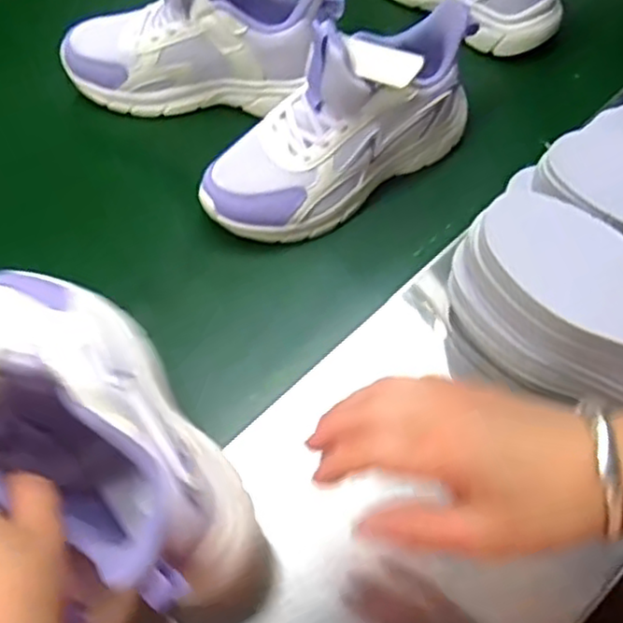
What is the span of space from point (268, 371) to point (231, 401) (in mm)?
40

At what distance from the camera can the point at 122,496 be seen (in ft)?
1.26

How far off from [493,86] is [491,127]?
0.04 m

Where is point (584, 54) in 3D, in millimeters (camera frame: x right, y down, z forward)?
(257, -240, 698)

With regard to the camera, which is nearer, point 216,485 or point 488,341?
point 216,485

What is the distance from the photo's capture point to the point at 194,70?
24.05 inches

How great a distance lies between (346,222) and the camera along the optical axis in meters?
0.59

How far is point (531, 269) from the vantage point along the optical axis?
1.620ft

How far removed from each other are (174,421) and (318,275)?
0.755ft

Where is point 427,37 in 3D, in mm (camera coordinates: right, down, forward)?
(88, -210, 566)

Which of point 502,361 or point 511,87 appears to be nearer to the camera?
point 502,361

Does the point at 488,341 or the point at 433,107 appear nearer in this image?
the point at 488,341

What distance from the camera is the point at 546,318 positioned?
42.8 centimetres

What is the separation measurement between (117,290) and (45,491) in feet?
0.80

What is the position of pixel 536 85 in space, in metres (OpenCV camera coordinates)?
(0.208, -0.208, 0.681)

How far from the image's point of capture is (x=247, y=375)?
1.686 ft

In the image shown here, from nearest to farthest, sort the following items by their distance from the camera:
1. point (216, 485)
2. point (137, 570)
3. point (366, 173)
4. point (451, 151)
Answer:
point (137, 570) → point (216, 485) → point (366, 173) → point (451, 151)

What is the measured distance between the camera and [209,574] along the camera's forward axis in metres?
0.34

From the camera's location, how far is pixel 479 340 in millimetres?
497

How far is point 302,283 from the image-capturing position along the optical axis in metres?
0.57

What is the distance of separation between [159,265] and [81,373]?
20.7 cm

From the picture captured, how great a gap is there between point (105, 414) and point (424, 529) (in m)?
0.16

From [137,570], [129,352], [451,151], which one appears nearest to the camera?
[137,570]
